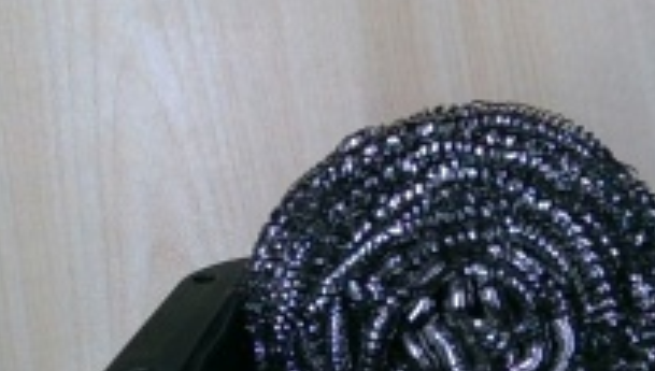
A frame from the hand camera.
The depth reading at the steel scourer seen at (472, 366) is 6.6 cm.
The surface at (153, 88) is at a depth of 17.2 cm.
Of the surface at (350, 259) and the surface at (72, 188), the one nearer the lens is the surface at (350, 259).
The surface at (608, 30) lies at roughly 15.7 cm from the camera.
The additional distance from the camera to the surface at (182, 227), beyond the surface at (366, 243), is 9.7 cm.
